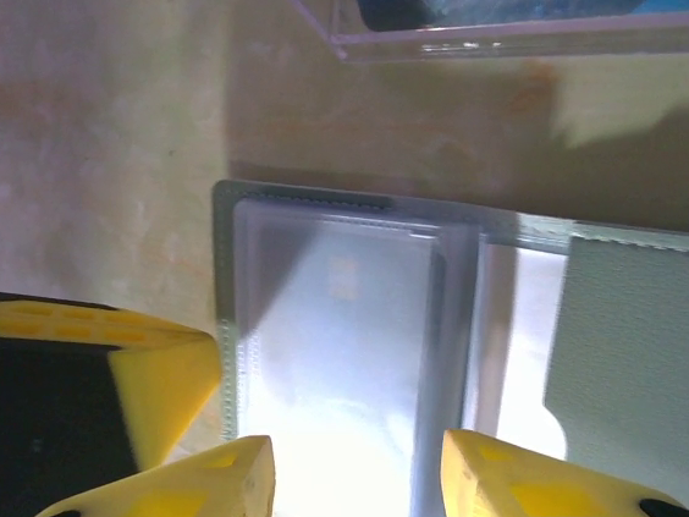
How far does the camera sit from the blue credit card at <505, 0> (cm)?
9.3

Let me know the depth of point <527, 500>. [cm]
6.9

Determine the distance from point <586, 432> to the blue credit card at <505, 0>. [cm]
9.0

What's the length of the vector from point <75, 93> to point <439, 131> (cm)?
15.1

